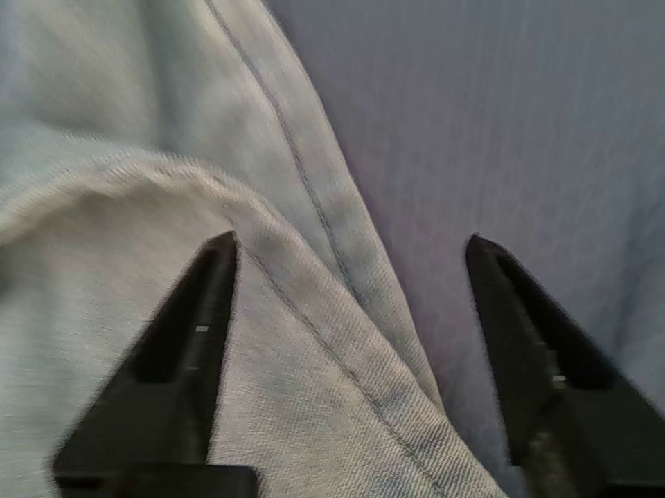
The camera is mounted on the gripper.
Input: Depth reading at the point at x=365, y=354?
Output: 0.131 m
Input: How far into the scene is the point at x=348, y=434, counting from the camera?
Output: 0.130 m
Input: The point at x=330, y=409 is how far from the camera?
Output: 0.130 m
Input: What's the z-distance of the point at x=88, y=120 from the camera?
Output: 0.144 m
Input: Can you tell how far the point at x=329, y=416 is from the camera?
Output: 0.130 m
